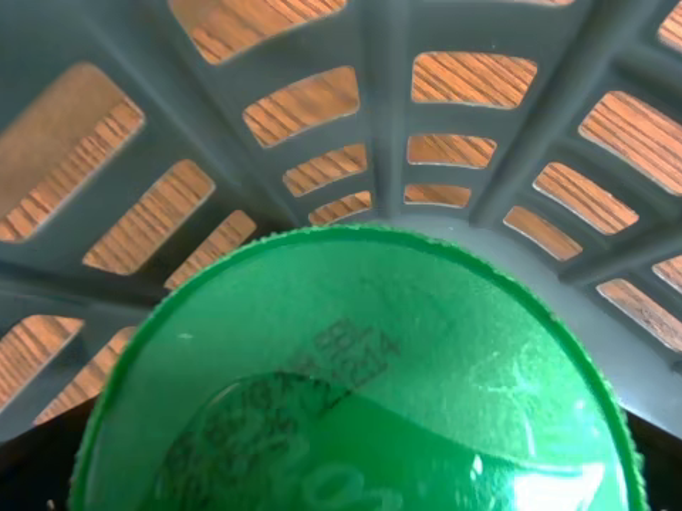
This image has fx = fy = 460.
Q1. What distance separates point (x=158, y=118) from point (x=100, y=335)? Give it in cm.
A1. ~4.7 centimetres

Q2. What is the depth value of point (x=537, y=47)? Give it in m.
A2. ~0.063 metres

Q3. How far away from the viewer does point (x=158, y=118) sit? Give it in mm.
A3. ~61 millimetres

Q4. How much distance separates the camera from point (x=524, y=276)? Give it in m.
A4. ~0.122 metres

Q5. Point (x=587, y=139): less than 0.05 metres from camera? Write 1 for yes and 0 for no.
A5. 0

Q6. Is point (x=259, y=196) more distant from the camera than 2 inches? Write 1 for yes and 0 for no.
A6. 1

